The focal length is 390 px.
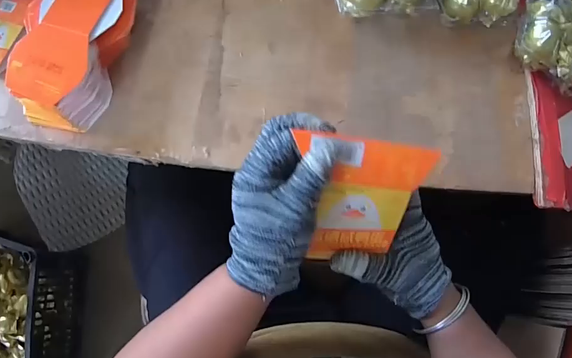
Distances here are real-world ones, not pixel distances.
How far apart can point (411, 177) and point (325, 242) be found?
0.090 meters

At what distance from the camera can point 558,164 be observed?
0.380 meters

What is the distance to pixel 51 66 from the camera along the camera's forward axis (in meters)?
0.354

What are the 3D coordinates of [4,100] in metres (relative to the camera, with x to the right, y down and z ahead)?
(-0.369, -0.091, 0.401)

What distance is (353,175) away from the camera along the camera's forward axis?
0.941ft

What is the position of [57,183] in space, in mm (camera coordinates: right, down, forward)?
(-549, 24, 815)

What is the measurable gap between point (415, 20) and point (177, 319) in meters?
0.418

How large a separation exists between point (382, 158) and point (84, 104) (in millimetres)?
321

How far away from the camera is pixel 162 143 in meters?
0.396

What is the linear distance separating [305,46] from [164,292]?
1.131 feet

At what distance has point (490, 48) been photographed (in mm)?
423

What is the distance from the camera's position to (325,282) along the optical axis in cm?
51.9

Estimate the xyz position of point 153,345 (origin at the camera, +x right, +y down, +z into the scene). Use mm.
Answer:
(-112, 148, 300)

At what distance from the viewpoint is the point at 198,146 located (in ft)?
1.295

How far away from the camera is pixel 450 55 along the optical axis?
1.387 ft

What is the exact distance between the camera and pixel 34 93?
0.350m
